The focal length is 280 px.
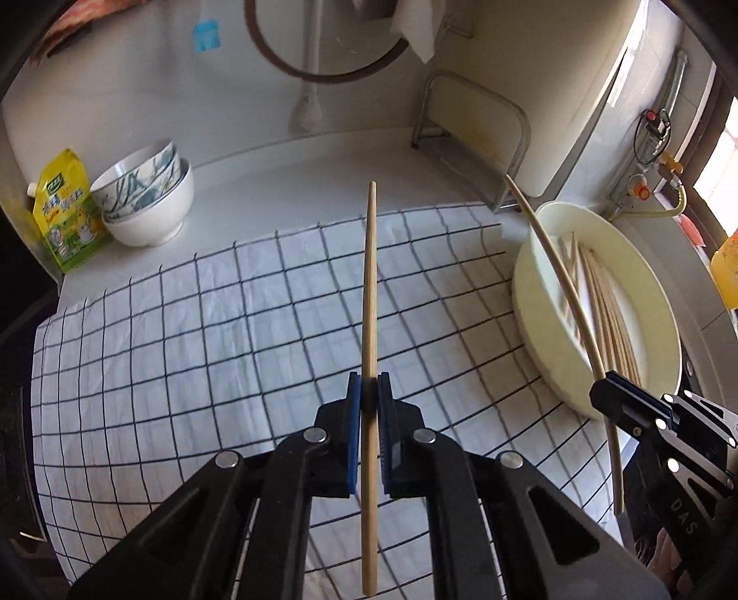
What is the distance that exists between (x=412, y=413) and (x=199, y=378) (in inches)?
8.22

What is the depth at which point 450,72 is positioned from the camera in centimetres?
29.8

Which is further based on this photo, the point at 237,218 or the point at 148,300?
the point at 237,218

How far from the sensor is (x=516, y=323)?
10.89 inches

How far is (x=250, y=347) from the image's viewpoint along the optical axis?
239mm

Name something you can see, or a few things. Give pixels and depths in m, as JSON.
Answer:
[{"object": "checkered cloth", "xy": [231, 323], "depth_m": 0.247}]

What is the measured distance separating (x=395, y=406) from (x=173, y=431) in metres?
0.21

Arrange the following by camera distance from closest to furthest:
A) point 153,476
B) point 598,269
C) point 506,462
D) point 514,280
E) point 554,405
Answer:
point 506,462 < point 153,476 < point 554,405 < point 514,280 < point 598,269

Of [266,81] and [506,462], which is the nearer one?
[506,462]

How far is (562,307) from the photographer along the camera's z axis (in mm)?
264

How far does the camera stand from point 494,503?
58 mm

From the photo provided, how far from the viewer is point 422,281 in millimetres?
294

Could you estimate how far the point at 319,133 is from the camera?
1.240 feet

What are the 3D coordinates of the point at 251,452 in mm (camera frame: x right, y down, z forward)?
(-93, 114, 191)

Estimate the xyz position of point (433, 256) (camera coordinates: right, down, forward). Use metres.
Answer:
(0.075, -0.060, 0.312)

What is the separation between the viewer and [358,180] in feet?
1.26

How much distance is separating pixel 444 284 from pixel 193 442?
291mm

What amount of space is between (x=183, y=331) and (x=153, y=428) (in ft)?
0.33
